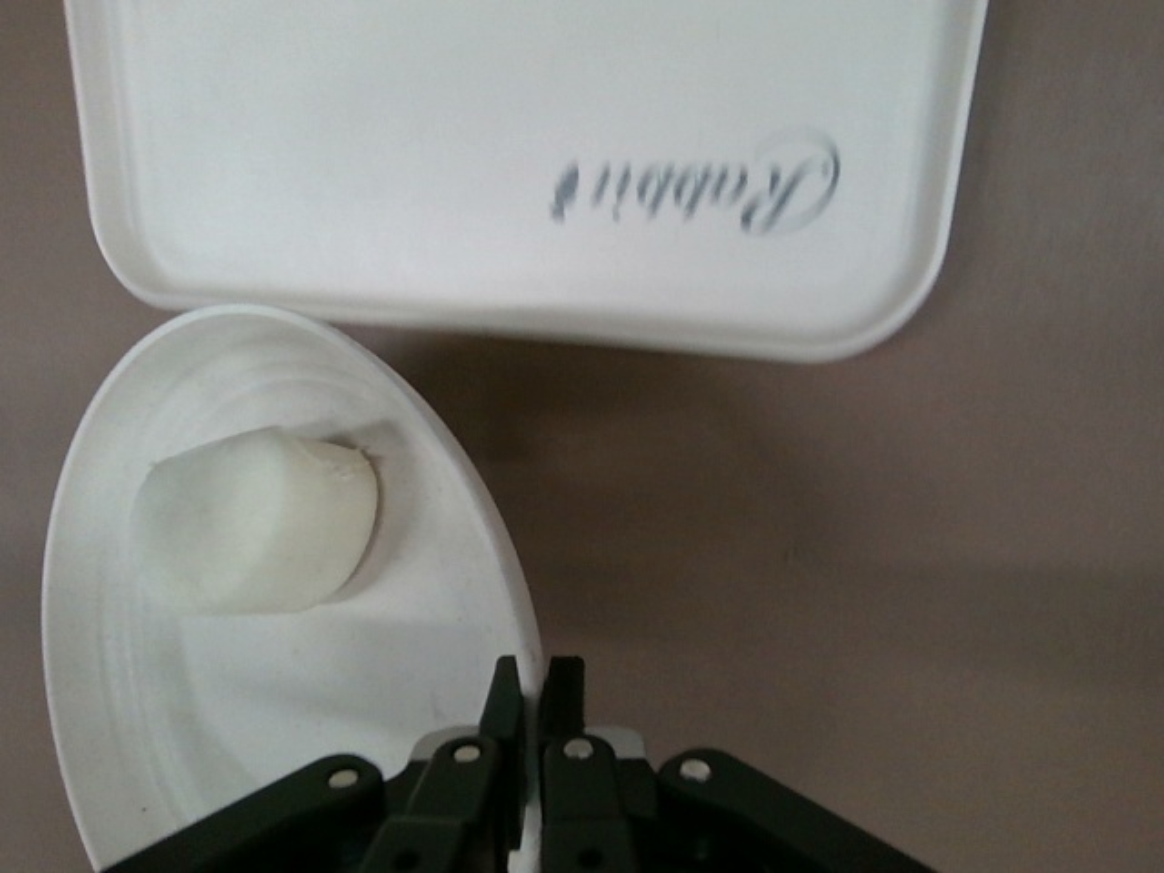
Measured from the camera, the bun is 0.182 meters away.
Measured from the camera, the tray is 0.221 meters away.
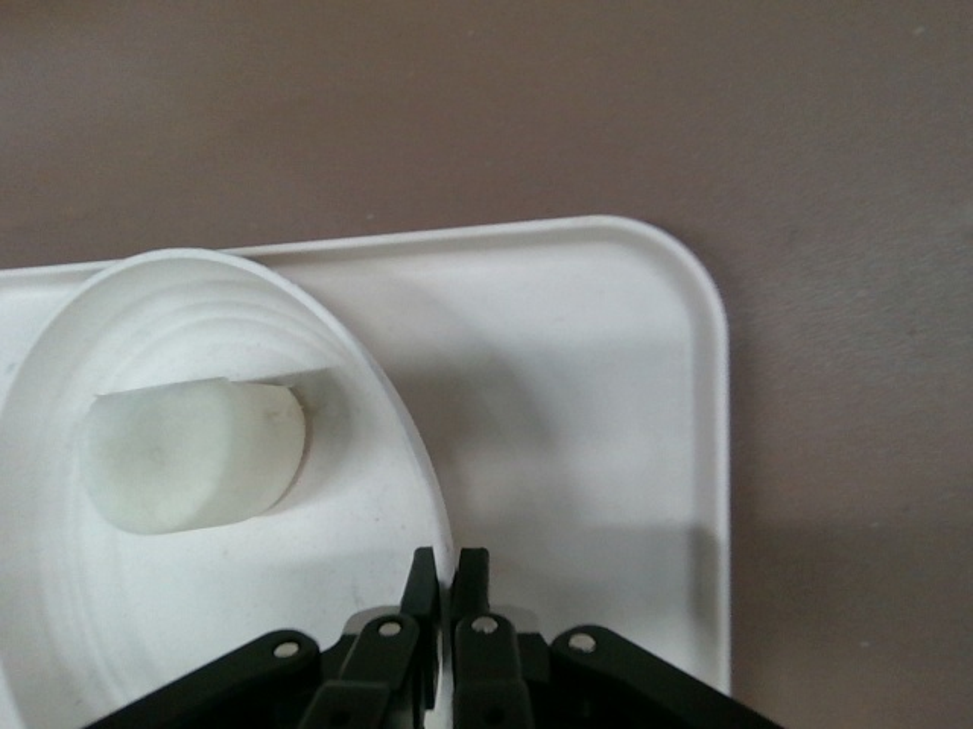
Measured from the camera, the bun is 0.155 meters away.
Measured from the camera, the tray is 0.169 meters away.
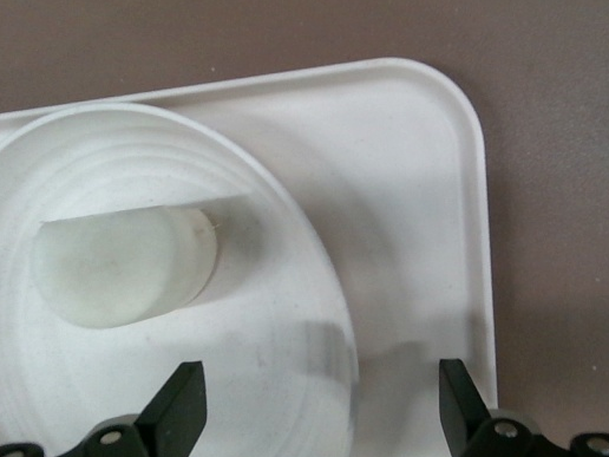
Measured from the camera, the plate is 0.189 meters away.
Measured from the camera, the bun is 0.153 meters away.
